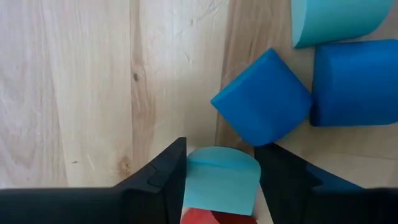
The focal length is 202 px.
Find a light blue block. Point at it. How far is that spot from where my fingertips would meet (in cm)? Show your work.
Where the fingertips would meet: pixel (219, 149), depth ≈ 11.0 cm
Light blue block: pixel (221, 181), depth ≈ 9.5 cm
Ahead = object depth - fingertip depth = 9.5 - 11.0 = -1.5 cm
Right of the fingertips ≈ 0.0 cm
Down from the fingertips ≈ 1.2 cm
Straight-line distance = √(ahead² + right² + down²) = √((-1.5)² + 0.0² + 1.2²) = 1.9 cm
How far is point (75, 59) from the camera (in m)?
0.106
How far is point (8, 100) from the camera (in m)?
0.117
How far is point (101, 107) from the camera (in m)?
0.112
